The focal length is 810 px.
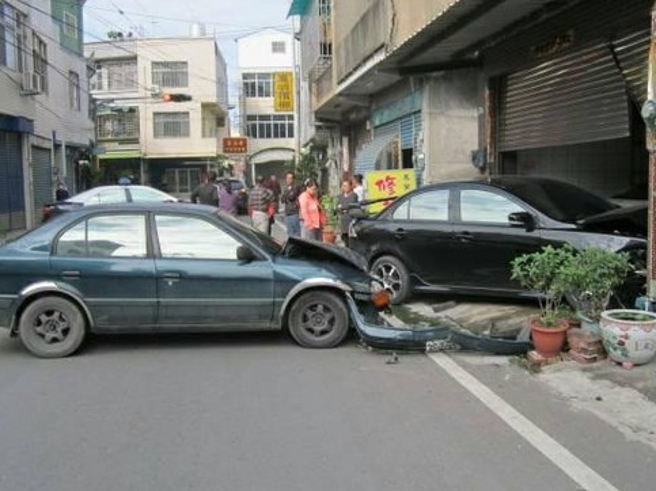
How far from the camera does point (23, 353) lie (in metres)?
7.89

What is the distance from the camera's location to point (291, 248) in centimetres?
824

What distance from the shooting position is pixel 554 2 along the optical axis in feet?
34.6

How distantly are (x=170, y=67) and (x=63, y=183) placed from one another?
99.1ft

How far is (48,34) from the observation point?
104ft

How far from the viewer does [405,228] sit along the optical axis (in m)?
10.2

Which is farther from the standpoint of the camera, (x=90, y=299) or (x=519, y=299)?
(x=519, y=299)

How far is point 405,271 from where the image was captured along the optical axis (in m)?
10.2

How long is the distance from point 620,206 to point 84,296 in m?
6.14

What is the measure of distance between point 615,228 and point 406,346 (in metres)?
2.99

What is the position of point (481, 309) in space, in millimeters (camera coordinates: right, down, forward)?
(1829, 768, 9619)

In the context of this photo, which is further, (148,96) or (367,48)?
(148,96)

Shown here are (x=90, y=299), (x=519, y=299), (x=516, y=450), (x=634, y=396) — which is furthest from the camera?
(x=519, y=299)

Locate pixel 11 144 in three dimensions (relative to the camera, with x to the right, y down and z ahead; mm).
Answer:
(-10390, -3325, 26689)

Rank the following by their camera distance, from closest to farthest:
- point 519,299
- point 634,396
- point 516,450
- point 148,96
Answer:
point 516,450 < point 634,396 < point 519,299 < point 148,96

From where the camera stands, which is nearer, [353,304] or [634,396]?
[634,396]

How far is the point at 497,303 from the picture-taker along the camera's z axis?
32.6 feet

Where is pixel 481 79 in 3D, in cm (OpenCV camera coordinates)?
(271, -294, 1418)

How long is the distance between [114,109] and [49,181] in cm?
2879

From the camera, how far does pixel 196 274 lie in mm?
7722

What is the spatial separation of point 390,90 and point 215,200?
5.15m

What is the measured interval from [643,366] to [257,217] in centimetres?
1080

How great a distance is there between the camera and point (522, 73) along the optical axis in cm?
1247
